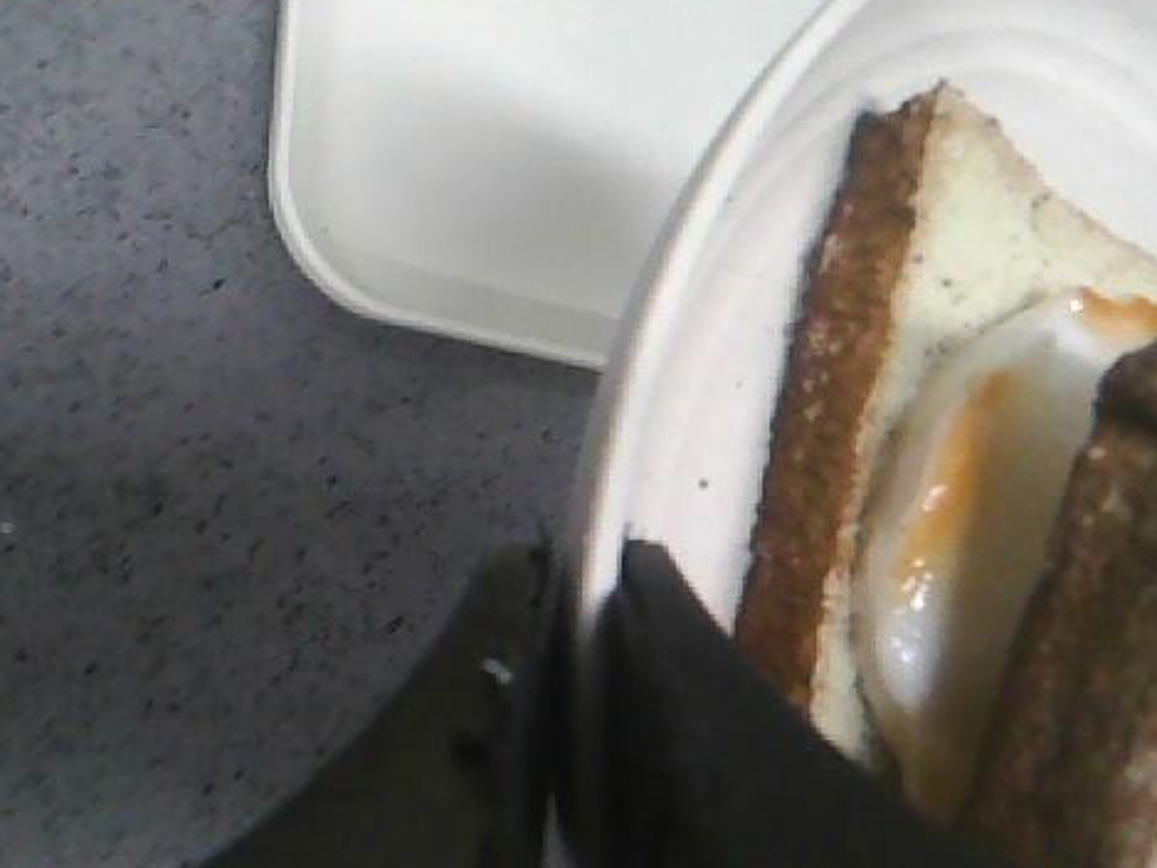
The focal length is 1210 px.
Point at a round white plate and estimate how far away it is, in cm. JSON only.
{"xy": [1113, 28], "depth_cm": 17.9}
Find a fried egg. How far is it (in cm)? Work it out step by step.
Position in the image: (990, 521)
Endpoints: (875, 739), (1066, 292)
Size in pixels = √((1066 − 875)² + (739 − 292)²) = 486 px
Physical size ≈ 5.9 cm
Depth = focal length × physical size ÷ size in pixels = 1210 × 5.9 ÷ 486 = 14.7 cm
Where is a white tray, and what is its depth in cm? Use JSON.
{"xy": [524, 102], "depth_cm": 35.4}
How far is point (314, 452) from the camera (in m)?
0.285
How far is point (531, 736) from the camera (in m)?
0.094
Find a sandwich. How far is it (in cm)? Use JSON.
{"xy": [842, 425], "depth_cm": 14.5}
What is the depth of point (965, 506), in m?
0.137
